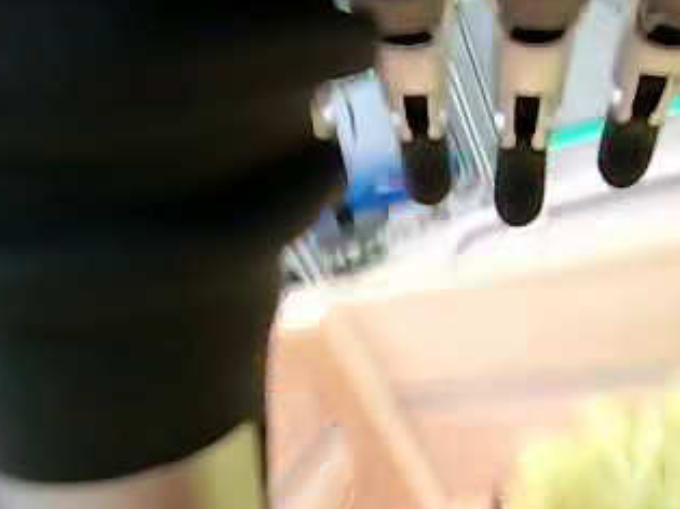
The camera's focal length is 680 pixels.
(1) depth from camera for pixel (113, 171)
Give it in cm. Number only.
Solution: 5.5
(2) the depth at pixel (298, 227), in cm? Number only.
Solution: 6.6
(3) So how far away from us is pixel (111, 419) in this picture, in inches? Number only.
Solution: 2.6
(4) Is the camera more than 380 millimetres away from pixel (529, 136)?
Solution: No
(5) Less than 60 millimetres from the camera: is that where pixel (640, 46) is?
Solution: No
